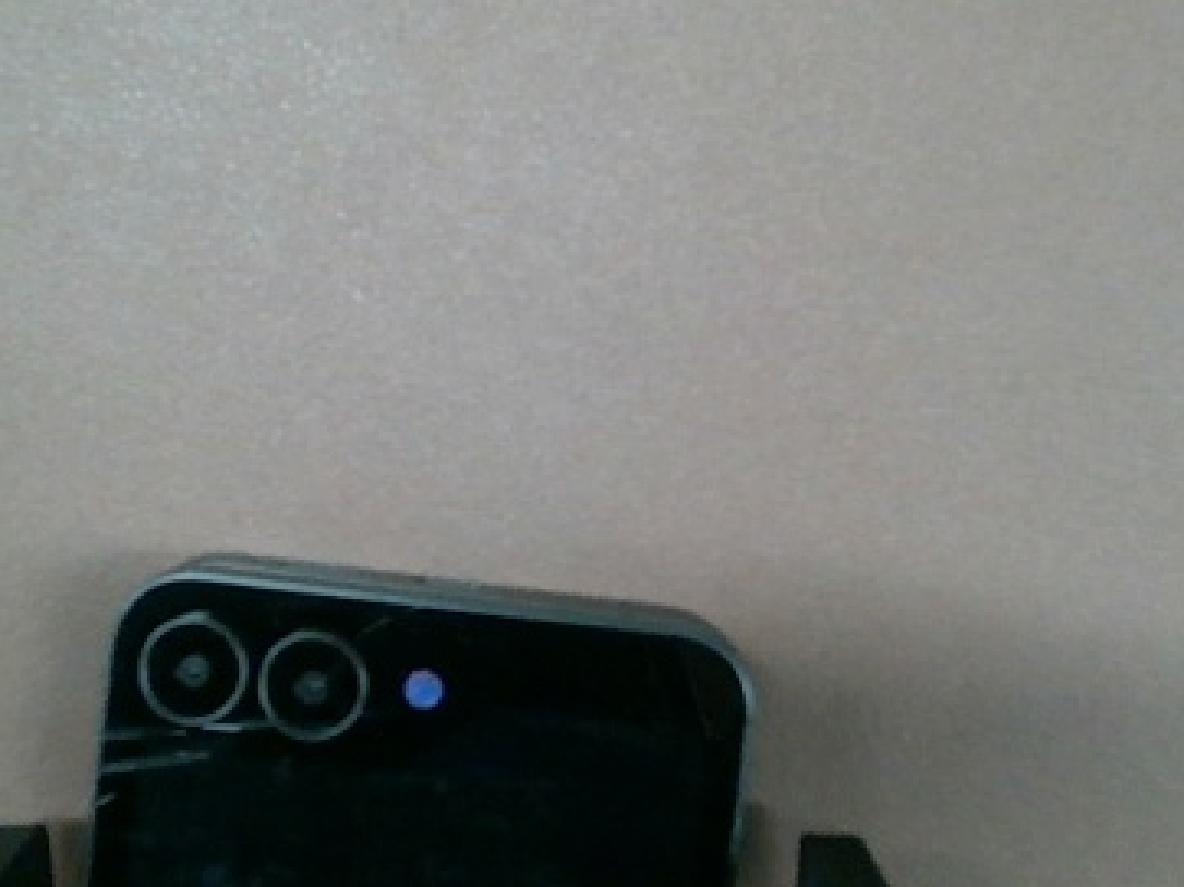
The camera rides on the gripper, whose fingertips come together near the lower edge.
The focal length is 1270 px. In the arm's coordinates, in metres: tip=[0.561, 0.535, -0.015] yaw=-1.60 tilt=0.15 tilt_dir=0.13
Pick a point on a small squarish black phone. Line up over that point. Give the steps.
Small squarish black phone: pixel (452, 744)
Spot straight below the gripper: (438, 865)
Error right in the image ≈ 0.004 m
Error up in the image ≈ 0.021 m
Image right, in the arm's axes = (cos(yaw), sin(yaw)) = (cos(-1.60), sin(-1.60)) = (-0.029, -1.000)
Image up, in the arm's axes = (-sin(yaw), cos(yaw)) = (1.000, -0.029)
Move = error right × image right + error up × image up = 0.004 × (-0.029, -1.000) + 0.021 × (1.000, -0.029) = (0.021, -0.005) m
Target = tip + move = (0.561, 0.535) + (0.021, -0.005) = (0.582, 0.530) m
Length of the move = √(0.021² + (-0.005)²) = 0.022 m
Lined up before the move (within 0.02 m)? 0.022 ≥ 0.02, so no
